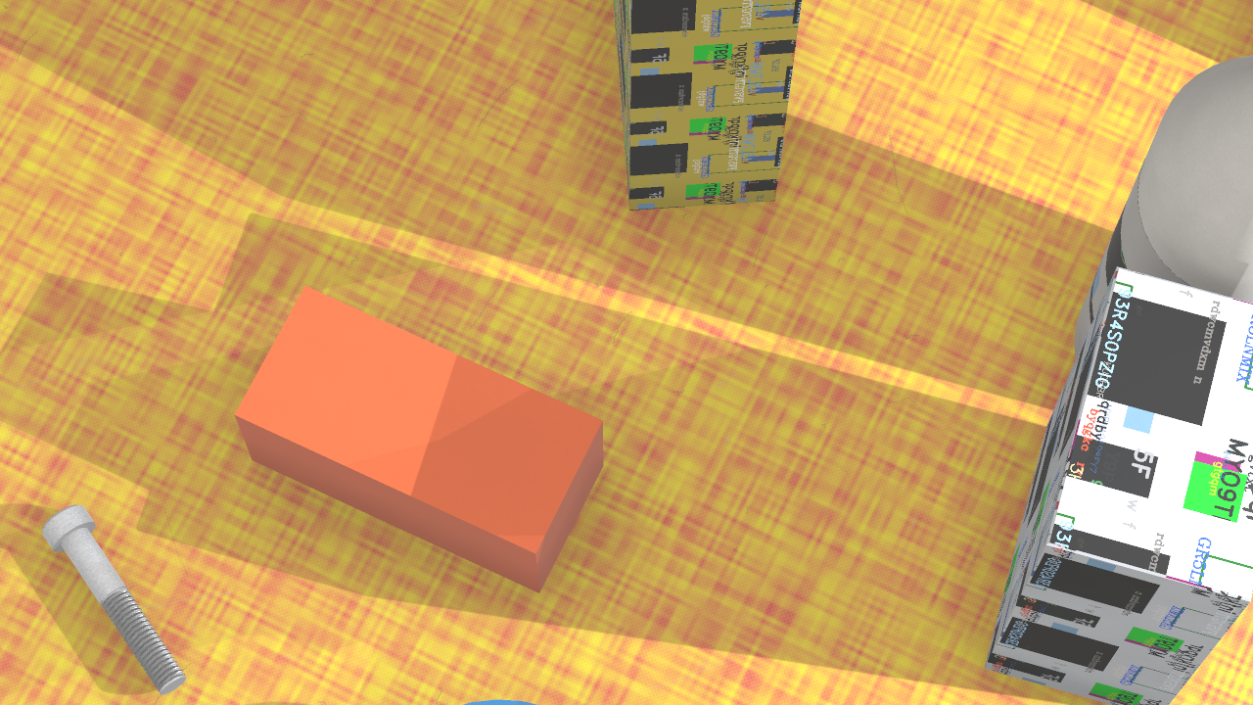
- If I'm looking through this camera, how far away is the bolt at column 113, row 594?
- 1.109 meters from the camera.
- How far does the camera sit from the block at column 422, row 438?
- The depth is 1.086 meters.
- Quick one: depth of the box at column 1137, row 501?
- It's roughly 0.958 meters from the lens.
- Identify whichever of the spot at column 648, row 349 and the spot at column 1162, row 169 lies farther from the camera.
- I think the spot at column 648, row 349.
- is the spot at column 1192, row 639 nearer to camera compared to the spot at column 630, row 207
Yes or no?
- yes
